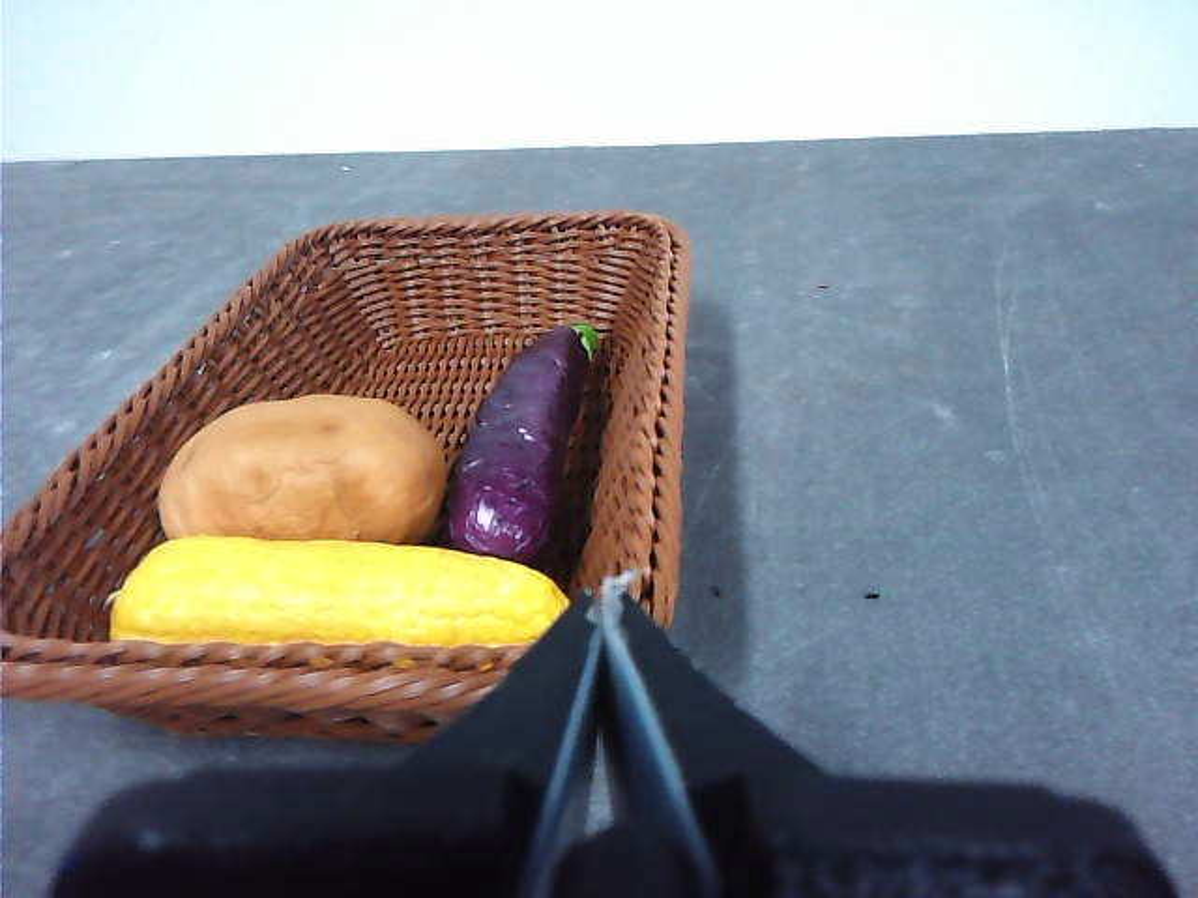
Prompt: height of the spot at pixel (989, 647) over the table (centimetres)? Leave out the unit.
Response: 0.0

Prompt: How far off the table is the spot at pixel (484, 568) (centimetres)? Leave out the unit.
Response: 4.7

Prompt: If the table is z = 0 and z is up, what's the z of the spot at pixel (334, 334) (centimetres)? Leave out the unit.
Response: 2.7

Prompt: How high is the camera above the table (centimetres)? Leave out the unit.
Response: 21.4

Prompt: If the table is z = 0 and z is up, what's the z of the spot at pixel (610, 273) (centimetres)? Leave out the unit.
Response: 4.0

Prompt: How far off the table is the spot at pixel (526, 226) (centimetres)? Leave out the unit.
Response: 6.1

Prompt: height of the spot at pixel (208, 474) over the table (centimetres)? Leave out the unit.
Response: 6.3

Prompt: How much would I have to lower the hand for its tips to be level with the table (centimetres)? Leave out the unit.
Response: 11.4

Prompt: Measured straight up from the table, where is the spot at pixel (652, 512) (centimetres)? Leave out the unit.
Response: 6.2

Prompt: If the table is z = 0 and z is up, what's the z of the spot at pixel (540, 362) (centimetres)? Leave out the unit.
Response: 4.9

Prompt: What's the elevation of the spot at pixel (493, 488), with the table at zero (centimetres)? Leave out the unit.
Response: 5.1

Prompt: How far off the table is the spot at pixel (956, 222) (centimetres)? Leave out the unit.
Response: 0.0

